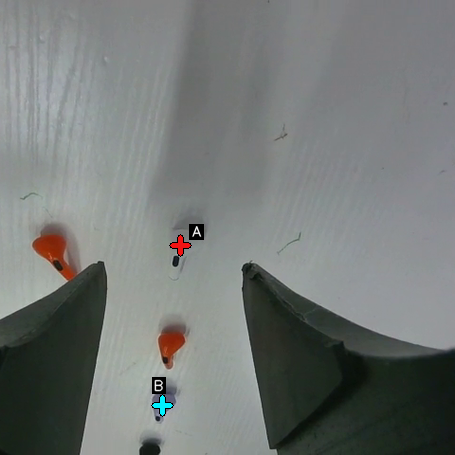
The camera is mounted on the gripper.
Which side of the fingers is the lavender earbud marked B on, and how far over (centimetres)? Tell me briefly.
Probably 1 cm left.

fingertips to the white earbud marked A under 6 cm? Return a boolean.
True

